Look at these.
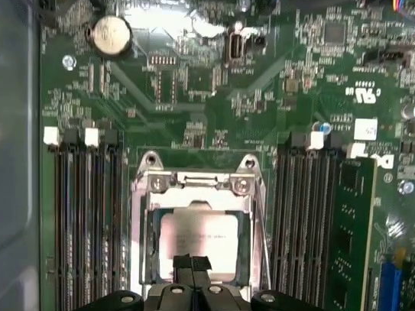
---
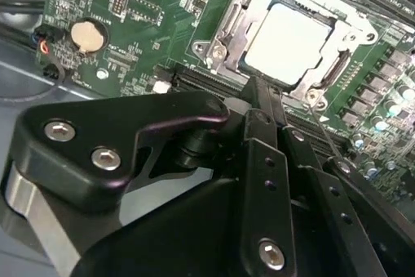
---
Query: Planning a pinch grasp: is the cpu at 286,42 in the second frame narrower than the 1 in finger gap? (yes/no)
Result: No
